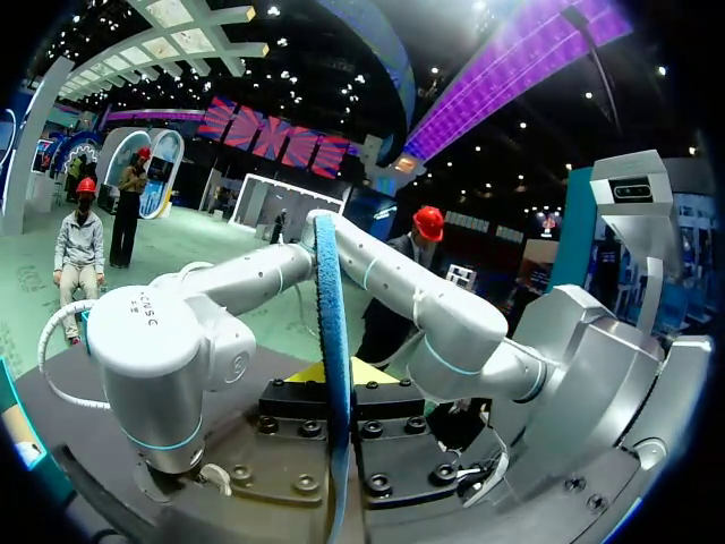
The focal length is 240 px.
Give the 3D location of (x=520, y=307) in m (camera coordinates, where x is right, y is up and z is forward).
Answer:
(3.631, -0.791, 4.242)

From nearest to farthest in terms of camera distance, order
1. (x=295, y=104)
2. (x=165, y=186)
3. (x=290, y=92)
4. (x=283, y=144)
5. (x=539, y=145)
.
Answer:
(x=539, y=145) → (x=165, y=186) → (x=290, y=92) → (x=295, y=104) → (x=283, y=144)

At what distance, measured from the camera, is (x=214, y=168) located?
6302 millimetres

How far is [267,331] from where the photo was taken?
8.678 ft

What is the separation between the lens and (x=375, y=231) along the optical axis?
6.819 meters

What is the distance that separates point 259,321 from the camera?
9.237ft

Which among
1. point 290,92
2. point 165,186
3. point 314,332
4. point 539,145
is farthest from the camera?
point 290,92

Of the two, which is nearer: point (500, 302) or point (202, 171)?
point (500, 302)

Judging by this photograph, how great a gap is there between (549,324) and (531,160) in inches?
255.66

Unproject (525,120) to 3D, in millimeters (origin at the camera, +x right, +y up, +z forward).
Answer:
(3731, 3266, 3406)

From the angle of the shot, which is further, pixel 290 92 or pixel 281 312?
pixel 290 92

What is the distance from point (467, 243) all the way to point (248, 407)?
22.097 feet

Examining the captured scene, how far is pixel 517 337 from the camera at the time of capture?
46.4 cm

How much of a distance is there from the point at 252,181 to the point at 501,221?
7.637 m

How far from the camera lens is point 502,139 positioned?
4399mm

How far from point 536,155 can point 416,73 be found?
11.524 feet

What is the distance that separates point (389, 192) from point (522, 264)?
427.6 cm

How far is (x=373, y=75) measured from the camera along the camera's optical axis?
148.44 inches

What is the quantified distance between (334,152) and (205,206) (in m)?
4.544

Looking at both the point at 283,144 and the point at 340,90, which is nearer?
the point at 340,90

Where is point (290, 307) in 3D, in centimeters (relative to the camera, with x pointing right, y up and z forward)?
(-98.3, -57.3, 366.2)

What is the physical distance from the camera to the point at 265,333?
2591mm

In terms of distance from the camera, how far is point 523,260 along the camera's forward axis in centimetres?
499.3
